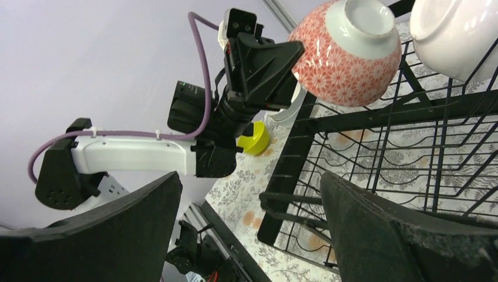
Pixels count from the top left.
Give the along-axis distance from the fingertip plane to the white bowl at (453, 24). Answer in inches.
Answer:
Approx. 4.1 inches.
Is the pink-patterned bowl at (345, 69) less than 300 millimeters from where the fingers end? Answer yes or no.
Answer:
Yes.
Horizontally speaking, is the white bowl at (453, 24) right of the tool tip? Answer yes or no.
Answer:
Yes.
